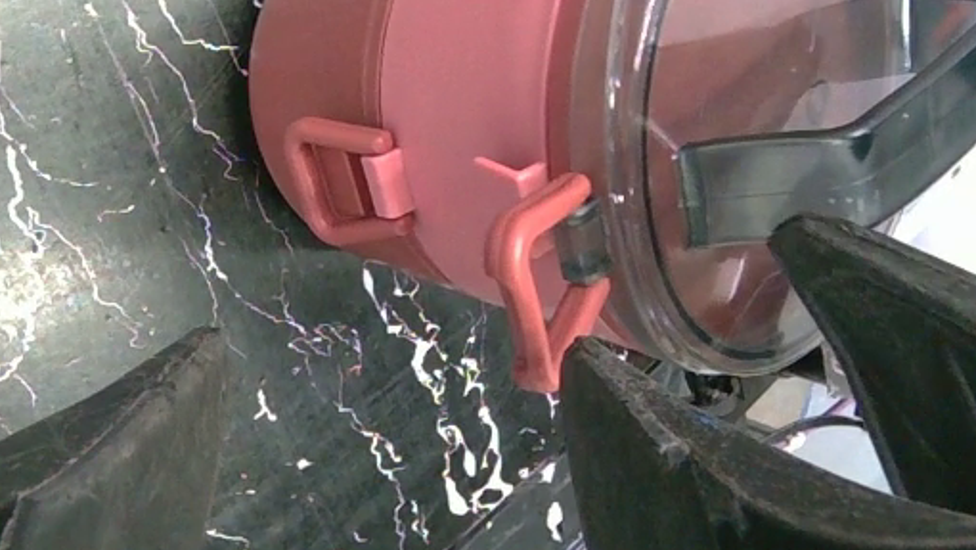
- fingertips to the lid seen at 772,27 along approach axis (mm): 83
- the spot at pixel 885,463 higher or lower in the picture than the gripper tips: lower
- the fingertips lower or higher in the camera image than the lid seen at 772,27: lower
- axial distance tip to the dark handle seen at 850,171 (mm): 33
